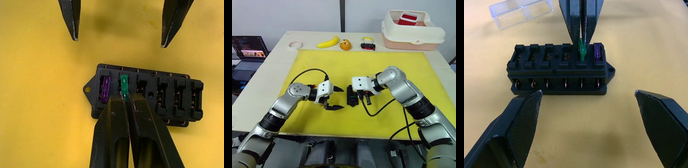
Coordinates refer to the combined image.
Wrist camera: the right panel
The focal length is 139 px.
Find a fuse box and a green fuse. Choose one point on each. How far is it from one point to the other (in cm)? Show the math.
Fuse box: pixel (558, 71), depth ≈ 11.8 cm
Green fuse: pixel (581, 53), depth ≈ 11.5 cm
Offset in the image plane ≈ 2.5 cm
Depth offset = 11.8 − 11.5 = 0.3 cm
Total distance = √(offset in the image plane² + depth offset²) = √(2.5² + 0.3²) = 2.5 cm
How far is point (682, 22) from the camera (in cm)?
18.6
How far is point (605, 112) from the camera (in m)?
0.123
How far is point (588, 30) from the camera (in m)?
0.111
